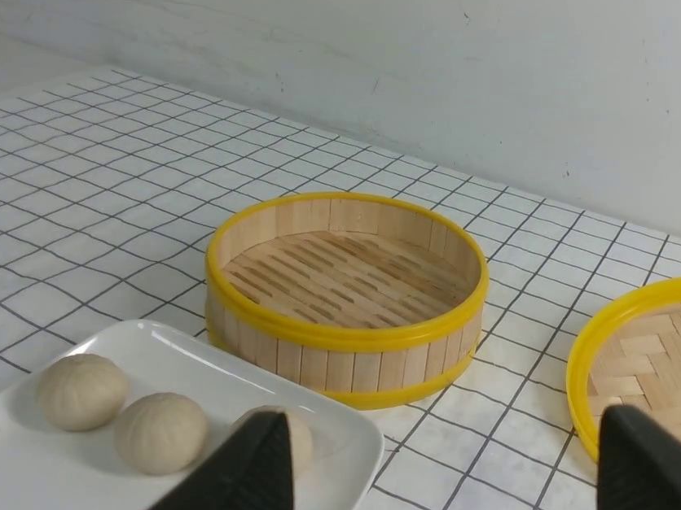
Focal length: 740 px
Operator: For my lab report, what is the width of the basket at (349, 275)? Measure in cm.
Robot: 20.1 cm
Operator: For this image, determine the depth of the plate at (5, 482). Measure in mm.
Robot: 430 mm
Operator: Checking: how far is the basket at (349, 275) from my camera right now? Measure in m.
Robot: 0.625 m
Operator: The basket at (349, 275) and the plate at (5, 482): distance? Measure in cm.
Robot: 29.2 cm
